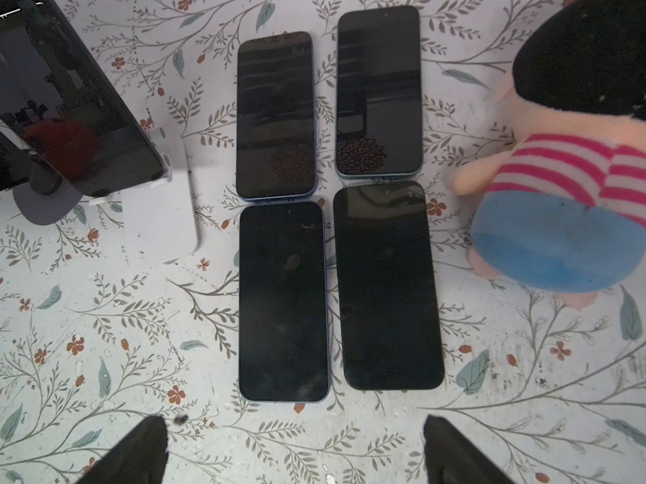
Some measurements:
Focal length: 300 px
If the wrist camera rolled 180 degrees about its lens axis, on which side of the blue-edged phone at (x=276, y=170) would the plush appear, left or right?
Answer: left
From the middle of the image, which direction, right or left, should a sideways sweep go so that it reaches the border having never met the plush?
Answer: left
